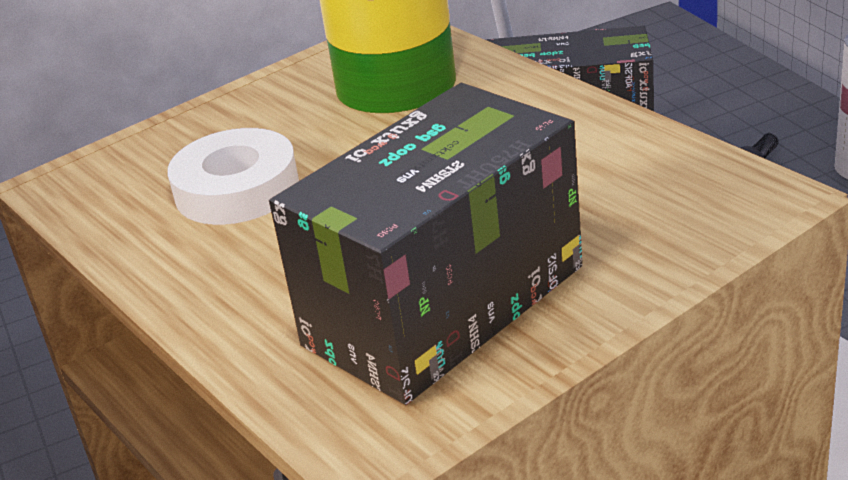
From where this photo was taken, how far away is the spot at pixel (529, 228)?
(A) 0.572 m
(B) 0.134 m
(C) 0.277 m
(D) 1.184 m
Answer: (A)
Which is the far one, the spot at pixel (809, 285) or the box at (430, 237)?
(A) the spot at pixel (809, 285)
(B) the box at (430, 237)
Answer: (A)
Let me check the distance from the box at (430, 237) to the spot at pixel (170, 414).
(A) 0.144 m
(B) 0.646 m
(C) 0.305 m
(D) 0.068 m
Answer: (C)
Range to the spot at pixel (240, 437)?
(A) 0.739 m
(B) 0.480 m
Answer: (A)
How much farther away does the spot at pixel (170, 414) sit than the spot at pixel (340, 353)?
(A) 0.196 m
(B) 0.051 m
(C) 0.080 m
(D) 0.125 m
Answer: (A)
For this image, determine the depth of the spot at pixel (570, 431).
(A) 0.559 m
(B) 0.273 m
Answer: (A)
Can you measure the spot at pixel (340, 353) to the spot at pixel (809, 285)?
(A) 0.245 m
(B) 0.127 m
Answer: (A)
